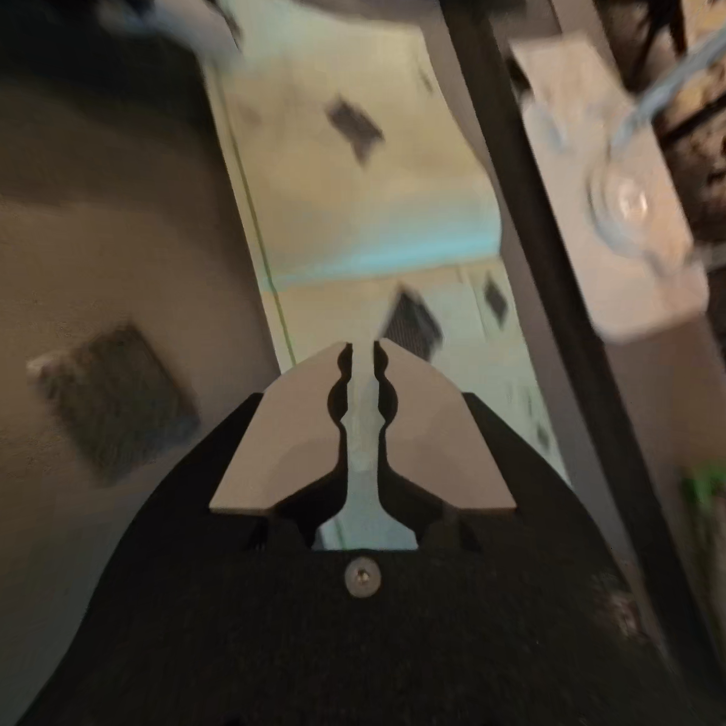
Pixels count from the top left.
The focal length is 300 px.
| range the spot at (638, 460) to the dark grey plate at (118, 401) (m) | 0.366 |
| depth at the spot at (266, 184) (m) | 0.185 |
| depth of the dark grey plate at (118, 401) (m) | 0.155 |
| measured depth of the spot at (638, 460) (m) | 0.248 |
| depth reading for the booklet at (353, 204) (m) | 0.192 |
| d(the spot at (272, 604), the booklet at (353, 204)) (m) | 0.200 |
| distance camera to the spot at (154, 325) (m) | 0.165 |
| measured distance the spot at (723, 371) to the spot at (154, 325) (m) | 0.479 |
